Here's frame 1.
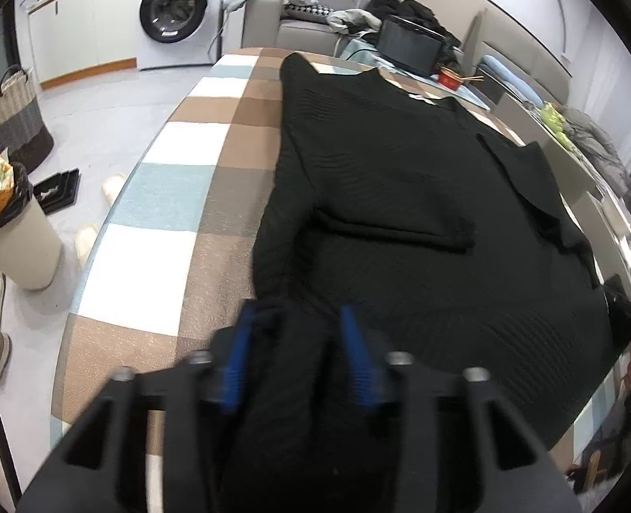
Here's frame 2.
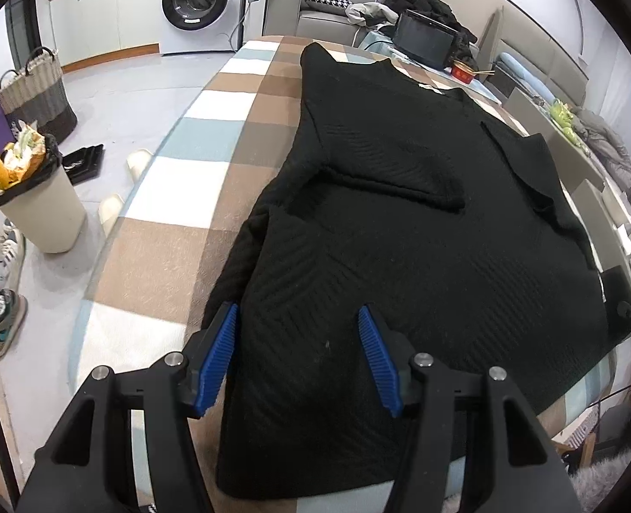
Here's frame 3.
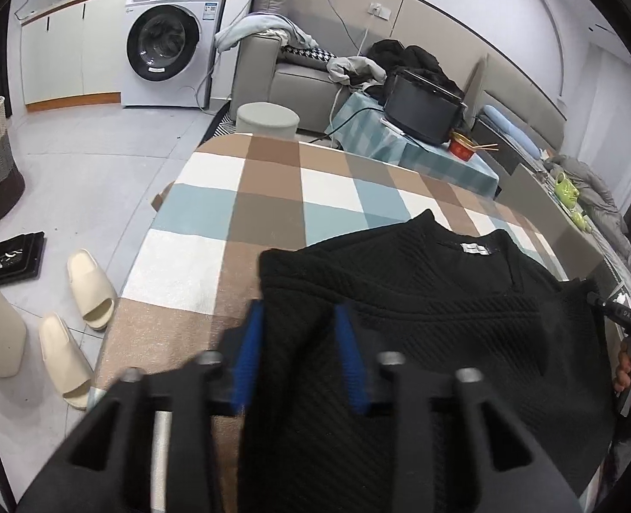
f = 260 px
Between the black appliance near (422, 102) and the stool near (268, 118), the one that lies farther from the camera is the stool.
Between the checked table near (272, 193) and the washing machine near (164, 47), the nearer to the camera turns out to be the checked table.
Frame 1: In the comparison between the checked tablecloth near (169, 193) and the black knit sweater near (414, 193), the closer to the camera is the checked tablecloth.
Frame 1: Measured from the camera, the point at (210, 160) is 0.20 metres away.
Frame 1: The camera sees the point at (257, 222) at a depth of 0.17 metres.
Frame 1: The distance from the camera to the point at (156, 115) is 1.00 metres.
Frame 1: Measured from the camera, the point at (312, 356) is 0.12 metres away.
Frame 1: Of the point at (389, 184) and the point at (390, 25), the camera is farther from the point at (390, 25).
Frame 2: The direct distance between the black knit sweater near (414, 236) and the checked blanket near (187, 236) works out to 0.16 metres.
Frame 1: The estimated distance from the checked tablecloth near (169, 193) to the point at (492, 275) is 0.25 metres.
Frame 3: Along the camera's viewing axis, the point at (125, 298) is 0.14 metres out.
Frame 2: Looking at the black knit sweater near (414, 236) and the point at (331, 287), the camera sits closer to the point at (331, 287).
